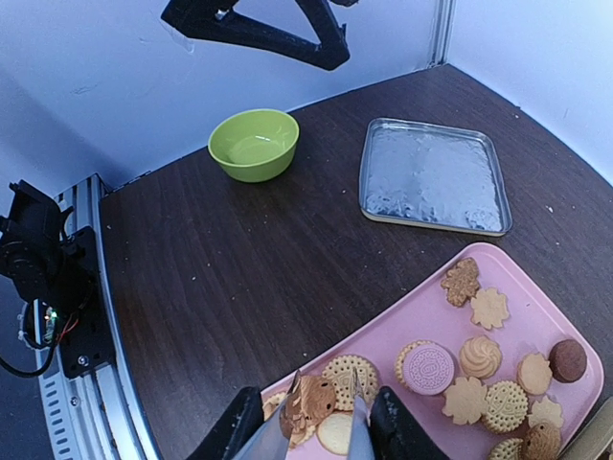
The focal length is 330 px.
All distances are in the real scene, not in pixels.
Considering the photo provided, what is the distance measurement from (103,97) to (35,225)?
24.5cm

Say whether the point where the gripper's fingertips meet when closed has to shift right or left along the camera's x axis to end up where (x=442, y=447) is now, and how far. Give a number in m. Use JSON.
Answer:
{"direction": "right", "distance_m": 0.108}

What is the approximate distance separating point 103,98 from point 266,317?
0.377 m

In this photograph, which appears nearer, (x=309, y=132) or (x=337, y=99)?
(x=309, y=132)

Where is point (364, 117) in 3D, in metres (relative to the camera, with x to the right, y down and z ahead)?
(0.081, -0.168, 0.473)

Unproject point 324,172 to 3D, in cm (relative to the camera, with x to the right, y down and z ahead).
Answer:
(1.6, -7.0, 40.7)

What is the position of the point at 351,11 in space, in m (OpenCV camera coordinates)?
(0.070, -0.368, 0.470)

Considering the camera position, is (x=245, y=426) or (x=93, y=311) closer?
(x=245, y=426)

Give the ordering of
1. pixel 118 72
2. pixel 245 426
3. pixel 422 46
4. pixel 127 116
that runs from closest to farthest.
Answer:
pixel 245 426 → pixel 118 72 → pixel 127 116 → pixel 422 46

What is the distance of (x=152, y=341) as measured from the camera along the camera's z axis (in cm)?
28.7

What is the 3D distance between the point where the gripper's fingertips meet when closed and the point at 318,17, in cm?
15.1

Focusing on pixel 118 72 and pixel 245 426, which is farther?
pixel 118 72

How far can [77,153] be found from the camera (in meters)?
0.403

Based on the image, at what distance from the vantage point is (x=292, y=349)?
279 millimetres

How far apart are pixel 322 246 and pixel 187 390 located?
199mm

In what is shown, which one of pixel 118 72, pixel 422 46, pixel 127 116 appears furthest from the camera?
pixel 422 46

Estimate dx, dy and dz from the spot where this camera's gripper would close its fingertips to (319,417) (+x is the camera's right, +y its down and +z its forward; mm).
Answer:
(5, 96, 137)

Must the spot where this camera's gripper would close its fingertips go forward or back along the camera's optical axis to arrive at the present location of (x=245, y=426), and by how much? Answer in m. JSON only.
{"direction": "back", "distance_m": 0.019}

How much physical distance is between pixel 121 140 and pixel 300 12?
342mm

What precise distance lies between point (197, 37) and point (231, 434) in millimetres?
152

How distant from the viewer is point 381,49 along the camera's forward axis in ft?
1.825

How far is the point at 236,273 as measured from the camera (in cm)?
32.8

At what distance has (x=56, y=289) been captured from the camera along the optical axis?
25.5 cm

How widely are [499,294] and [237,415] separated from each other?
11.91 inches

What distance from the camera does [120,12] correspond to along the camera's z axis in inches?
11.90

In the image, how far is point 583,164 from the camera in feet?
1.312

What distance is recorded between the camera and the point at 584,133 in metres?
0.410
